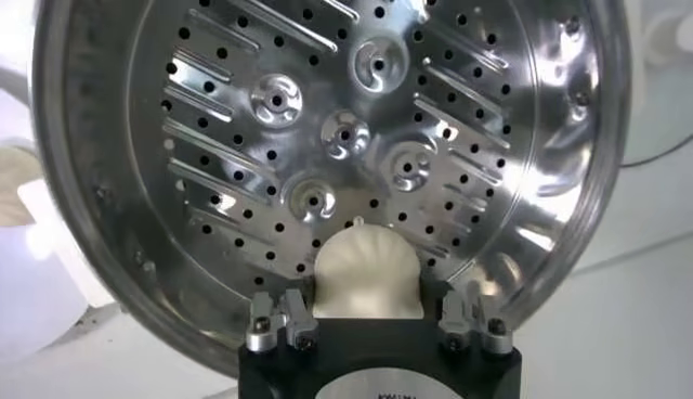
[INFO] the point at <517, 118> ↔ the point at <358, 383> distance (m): 0.216
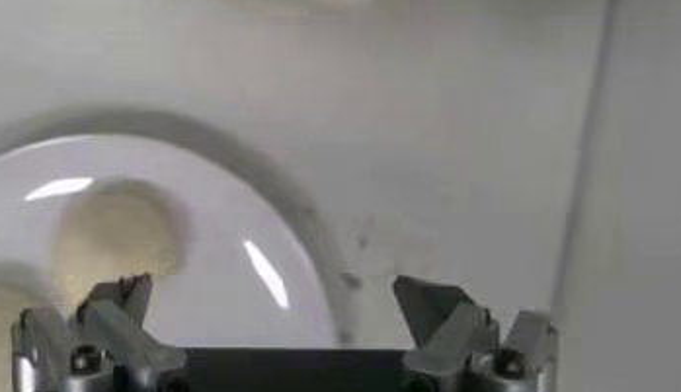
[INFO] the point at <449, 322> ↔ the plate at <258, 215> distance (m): 0.260
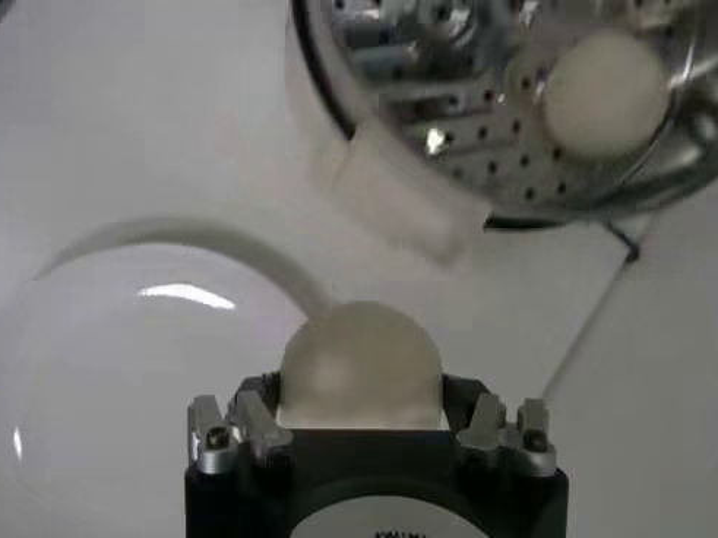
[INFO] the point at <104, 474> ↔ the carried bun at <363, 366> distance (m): 0.318
